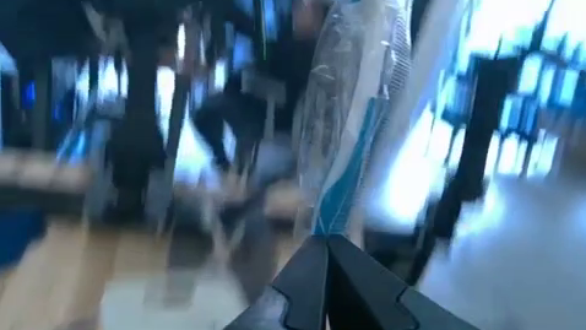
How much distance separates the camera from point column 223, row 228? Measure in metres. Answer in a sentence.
The depth is 0.644m.
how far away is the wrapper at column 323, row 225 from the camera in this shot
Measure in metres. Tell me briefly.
0.111m.
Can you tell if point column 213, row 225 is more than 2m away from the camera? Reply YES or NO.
NO
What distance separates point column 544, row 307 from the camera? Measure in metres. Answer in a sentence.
The depth is 2.223m.
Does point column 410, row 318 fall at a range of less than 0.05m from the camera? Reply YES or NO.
NO
